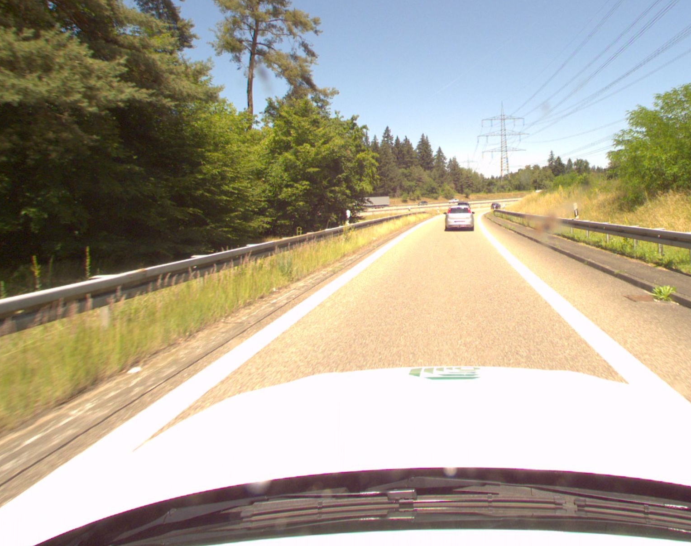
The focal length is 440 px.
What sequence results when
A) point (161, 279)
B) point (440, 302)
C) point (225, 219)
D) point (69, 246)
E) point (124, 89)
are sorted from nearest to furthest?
point (161, 279)
point (440, 302)
point (124, 89)
point (69, 246)
point (225, 219)

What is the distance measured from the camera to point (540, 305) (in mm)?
6259

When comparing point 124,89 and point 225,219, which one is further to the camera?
point 225,219

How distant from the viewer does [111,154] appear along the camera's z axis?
11484 millimetres

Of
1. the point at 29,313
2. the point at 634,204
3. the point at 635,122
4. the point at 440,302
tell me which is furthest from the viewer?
the point at 635,122

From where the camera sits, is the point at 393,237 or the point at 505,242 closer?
the point at 505,242

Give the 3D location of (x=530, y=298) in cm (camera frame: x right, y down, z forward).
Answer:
(297, 43, 674)

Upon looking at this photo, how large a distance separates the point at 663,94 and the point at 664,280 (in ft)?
60.1

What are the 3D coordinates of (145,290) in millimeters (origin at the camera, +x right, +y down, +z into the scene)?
(-2317, 156, 6065)

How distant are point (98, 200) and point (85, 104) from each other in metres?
6.34

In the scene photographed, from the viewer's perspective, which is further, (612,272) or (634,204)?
(634,204)

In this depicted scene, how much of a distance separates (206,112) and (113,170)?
15.4 feet

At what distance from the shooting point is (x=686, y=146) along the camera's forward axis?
16.7 meters

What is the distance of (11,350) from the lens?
497cm

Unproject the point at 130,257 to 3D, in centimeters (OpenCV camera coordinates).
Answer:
(-539, -51, 1303)

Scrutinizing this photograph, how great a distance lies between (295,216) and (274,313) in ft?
48.7

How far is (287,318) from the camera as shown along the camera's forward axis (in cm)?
641

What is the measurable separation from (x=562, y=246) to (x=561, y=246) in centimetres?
11

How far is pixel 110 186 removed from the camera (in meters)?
11.6

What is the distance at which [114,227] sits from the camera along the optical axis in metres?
14.2

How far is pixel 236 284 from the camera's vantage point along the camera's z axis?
728cm

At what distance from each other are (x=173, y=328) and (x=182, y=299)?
2.71 ft

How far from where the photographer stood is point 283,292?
828cm
